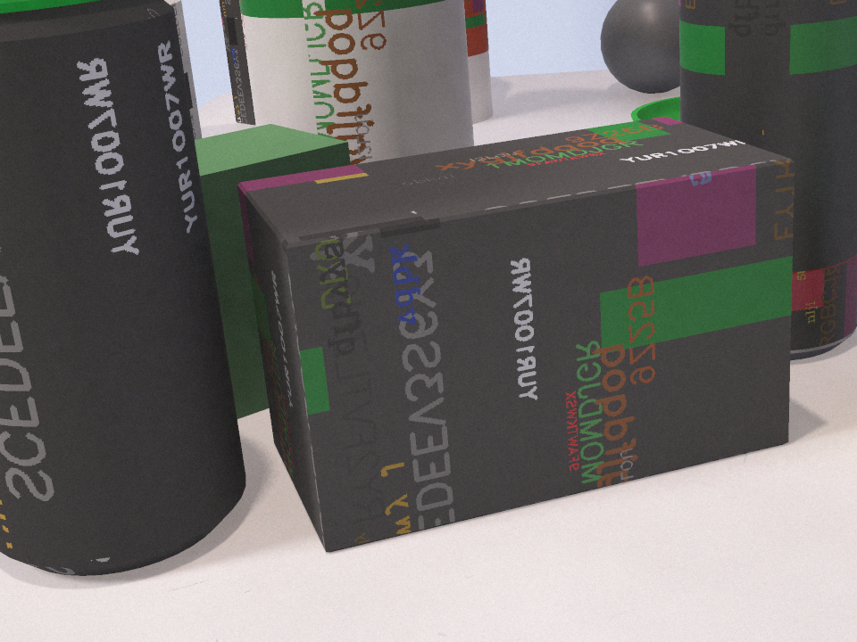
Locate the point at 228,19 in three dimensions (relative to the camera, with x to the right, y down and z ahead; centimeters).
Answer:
(-12.6, -19.0, 77.1)

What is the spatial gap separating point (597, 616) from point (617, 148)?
12.3cm

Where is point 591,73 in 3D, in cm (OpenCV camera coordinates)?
(11.5, -17.4, 86.1)

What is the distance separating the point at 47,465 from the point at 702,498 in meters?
0.153

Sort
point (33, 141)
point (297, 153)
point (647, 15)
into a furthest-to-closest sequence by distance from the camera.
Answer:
point (647, 15), point (297, 153), point (33, 141)

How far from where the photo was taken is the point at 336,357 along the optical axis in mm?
271

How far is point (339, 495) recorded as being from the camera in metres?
0.282

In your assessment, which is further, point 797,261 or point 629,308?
point 797,261

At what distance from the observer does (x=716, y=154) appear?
30.1cm

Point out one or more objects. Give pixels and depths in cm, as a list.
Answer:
- box (520,320): 28.3 cm

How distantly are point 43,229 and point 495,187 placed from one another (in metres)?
0.103

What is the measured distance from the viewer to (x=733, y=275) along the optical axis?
0.296 meters

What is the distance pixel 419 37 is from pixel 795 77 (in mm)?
122

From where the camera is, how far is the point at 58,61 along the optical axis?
24.2cm

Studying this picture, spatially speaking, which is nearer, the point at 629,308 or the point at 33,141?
the point at 33,141

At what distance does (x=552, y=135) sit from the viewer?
0.336m

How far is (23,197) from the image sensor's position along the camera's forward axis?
0.815 feet

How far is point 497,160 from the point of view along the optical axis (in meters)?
0.315
